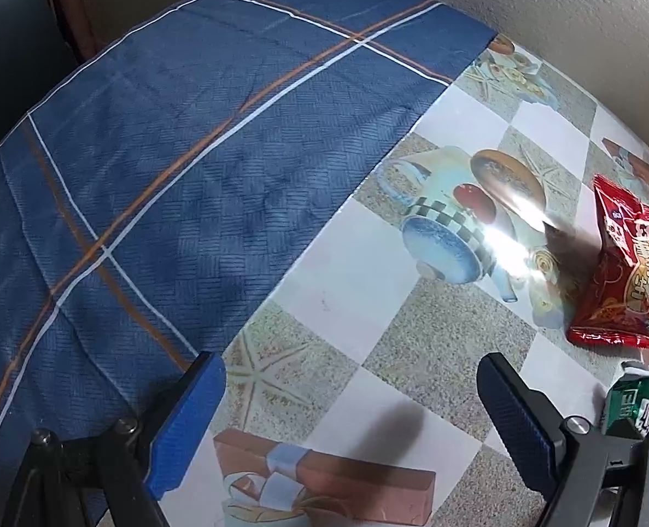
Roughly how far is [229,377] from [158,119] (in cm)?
16.2

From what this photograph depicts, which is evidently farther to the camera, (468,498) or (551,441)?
(468,498)

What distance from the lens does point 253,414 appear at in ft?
0.412

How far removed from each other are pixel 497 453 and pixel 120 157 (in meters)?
0.258

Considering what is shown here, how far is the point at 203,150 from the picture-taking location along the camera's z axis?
17.3cm

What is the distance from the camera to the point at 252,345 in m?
0.136

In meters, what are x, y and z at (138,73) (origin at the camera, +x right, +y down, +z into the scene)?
(-0.149, -0.147, 0.203)

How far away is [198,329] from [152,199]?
0.076 meters

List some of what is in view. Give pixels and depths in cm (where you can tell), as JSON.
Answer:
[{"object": "blue checked cloth", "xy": [176, 162], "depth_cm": 17.0}, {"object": "red packet", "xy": [619, 266], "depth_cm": 12.1}, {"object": "green packet", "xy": [641, 405]}]

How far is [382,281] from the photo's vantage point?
14.8cm

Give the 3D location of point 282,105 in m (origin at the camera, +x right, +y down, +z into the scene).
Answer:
(-0.027, -0.095, 0.187)

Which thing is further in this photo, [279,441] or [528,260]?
[528,260]

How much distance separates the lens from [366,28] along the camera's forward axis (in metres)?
0.227

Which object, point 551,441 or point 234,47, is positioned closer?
point 551,441

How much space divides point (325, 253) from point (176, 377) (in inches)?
3.42

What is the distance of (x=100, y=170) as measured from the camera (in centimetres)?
16.7

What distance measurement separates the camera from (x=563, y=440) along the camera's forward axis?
0.190ft

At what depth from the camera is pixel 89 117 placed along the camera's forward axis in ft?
0.608
